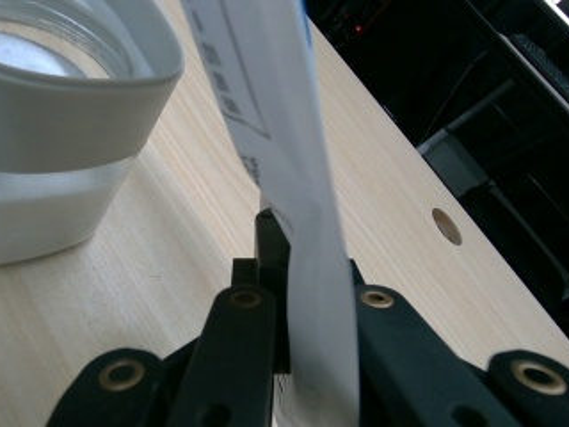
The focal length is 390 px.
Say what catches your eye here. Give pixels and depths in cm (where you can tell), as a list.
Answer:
- jar [13,134]: 9.3 cm
- pouch [283,134]

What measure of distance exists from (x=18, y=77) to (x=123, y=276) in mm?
117

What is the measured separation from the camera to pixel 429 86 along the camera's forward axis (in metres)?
1.695

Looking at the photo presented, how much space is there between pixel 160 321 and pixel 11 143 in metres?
0.110

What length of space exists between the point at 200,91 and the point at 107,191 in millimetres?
175

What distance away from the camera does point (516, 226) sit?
1.277 m

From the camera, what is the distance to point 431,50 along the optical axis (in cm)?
167.1

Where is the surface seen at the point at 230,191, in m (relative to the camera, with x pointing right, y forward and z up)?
(-0.037, 0.259, 0.015)

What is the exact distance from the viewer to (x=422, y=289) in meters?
0.345

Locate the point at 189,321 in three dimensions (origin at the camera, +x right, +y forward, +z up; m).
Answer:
(-0.048, 0.189, -0.054)

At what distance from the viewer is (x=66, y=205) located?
0.136m

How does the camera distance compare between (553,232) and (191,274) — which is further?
(553,232)

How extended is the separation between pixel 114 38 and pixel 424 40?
180.2cm

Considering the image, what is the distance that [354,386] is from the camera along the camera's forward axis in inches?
2.45

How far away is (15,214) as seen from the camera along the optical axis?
0.123m

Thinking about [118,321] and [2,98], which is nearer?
[2,98]

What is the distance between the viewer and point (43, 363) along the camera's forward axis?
0.464 feet

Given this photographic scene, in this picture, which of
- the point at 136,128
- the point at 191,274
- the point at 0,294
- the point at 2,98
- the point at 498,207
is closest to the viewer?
the point at 2,98
